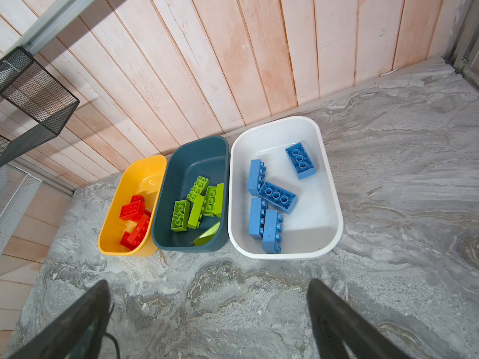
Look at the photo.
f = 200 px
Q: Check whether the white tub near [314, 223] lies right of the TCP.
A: yes
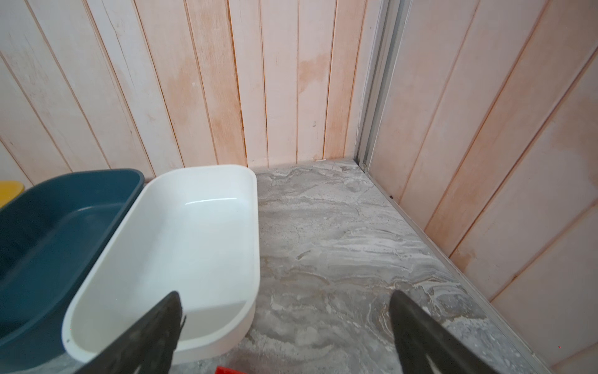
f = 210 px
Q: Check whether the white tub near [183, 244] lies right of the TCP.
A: no
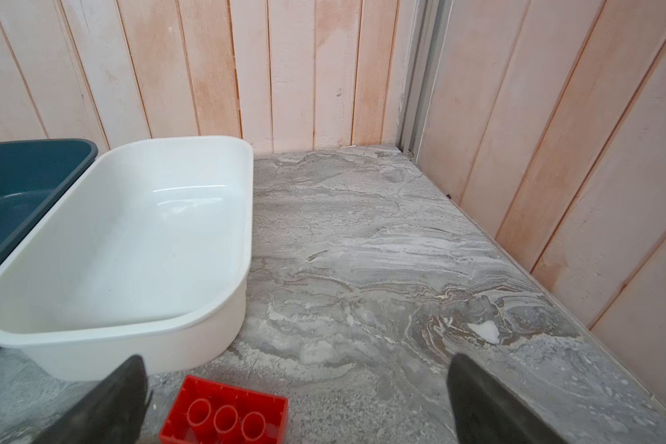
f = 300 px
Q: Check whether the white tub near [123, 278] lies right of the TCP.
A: no
